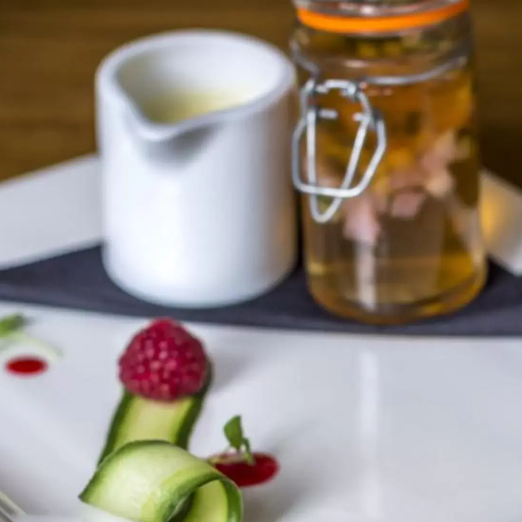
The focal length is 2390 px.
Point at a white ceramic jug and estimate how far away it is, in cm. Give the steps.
Position in the image: (195, 168)
Endpoints: (193, 30), (201, 306)
Apparent size = √((201 - 193)² + (306 - 30)²) = 276 px
Actual size ≈ 7.2 cm
Distance from the camera = focal length × actual size / apparent size = 2390 × 7.2 / 276 = 62.3 cm
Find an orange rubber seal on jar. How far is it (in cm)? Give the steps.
Position in the image: (378, 20)
Endpoints: (300, 23), (467, 10)
Apparent size = √((467 - 300)² + (23 - 10)²) = 168 px
Actual size ≈ 4.1 cm
Distance from the camera = focal length × actual size / apparent size = 2390 × 4.1 / 168 = 58.3 cm
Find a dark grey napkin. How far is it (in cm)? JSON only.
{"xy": [292, 302], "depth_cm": 62.7}
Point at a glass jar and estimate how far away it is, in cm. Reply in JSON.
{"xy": [388, 127], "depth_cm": 59.7}
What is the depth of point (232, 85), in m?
0.64
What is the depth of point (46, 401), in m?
0.59
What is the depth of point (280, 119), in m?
0.62
